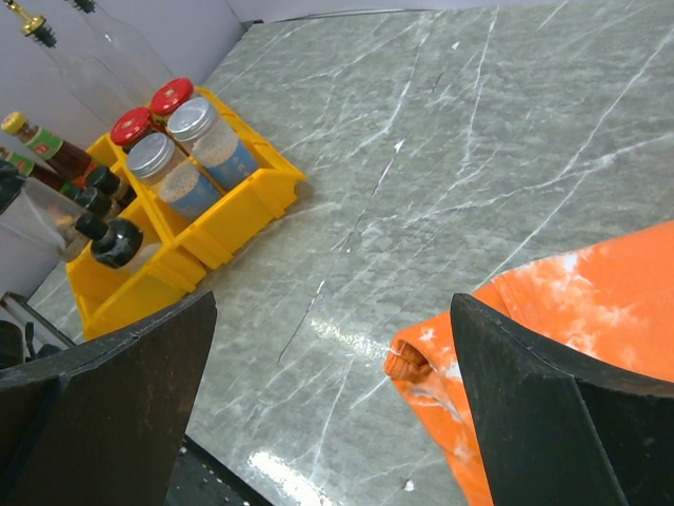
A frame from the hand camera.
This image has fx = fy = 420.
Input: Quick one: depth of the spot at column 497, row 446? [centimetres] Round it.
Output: Around 10 centimetres.
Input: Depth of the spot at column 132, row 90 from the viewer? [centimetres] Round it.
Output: Around 61 centimetres.
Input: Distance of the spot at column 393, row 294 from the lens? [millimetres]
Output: Around 429 millimetres.
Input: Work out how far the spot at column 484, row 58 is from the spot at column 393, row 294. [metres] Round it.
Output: Around 0.36 metres.
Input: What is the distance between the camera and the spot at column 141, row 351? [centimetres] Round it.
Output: Around 10 centimetres.
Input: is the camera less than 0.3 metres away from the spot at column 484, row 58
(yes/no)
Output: No.
